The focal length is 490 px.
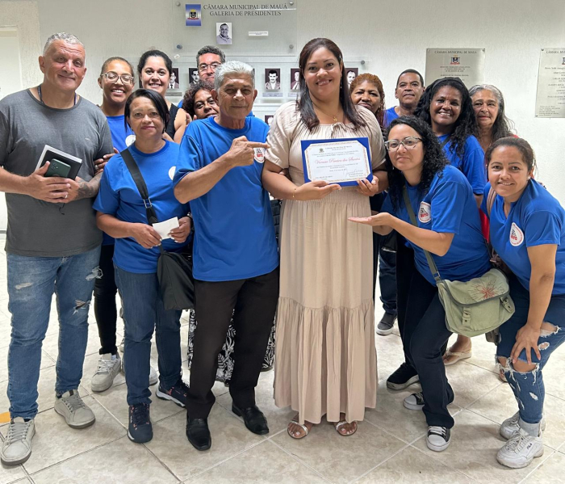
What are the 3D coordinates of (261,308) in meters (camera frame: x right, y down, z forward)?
(-0.09, 0.30, 2.24)

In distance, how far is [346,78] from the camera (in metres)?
2.14

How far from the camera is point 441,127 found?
2.45 metres

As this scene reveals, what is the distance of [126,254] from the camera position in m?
2.18

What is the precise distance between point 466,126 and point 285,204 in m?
1.00

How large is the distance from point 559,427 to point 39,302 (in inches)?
100.0

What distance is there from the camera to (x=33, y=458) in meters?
2.19

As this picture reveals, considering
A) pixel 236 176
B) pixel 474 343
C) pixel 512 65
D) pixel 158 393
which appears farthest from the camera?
pixel 512 65

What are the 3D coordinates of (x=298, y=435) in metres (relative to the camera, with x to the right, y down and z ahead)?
(0.07, 0.92, 2.32)

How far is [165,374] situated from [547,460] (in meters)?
1.88

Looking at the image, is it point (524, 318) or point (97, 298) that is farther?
point (97, 298)

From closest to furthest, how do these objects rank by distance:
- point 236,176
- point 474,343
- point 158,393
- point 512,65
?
point 236,176
point 158,393
point 474,343
point 512,65

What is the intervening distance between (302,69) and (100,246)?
4.07 ft

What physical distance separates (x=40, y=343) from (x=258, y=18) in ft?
13.5

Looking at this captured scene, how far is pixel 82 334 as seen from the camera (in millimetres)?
2387

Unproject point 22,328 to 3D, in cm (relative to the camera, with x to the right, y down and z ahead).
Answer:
(-114, 38, 214)

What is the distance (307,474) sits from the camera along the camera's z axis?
2.09 m

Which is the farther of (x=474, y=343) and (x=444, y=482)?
(x=474, y=343)

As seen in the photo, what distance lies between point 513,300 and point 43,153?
2058 millimetres

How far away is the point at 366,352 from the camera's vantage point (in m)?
2.33

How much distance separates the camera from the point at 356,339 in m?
2.25

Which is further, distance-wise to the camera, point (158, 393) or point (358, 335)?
point (158, 393)

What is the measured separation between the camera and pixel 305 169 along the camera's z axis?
2.00 meters
